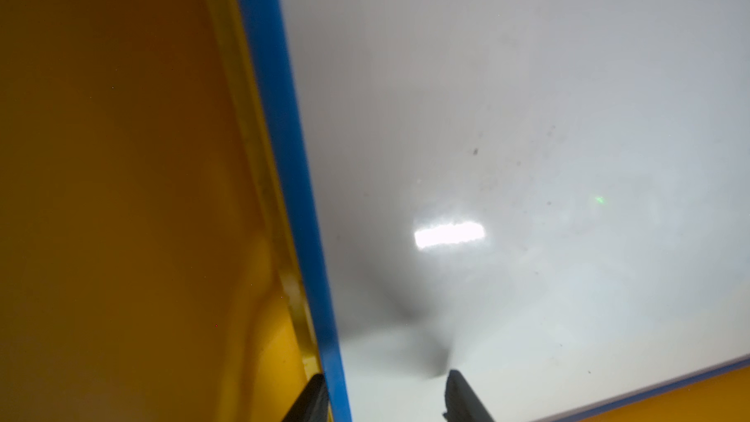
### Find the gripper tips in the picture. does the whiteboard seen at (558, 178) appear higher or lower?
higher

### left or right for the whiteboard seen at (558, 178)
right

